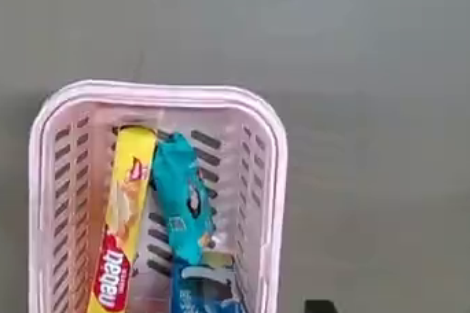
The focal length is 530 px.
To hide the long yellow packet seen at (x=114, y=234), which half of the photo should you cover, the right or left? -> left
Turn this picture through a full turn: is the basket seen at (x=160, y=89) then on the right or left of it? -> left
